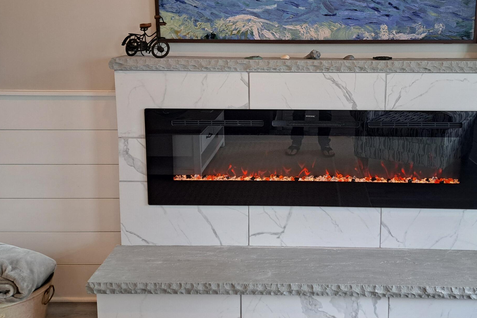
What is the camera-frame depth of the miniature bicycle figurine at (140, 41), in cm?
240.0
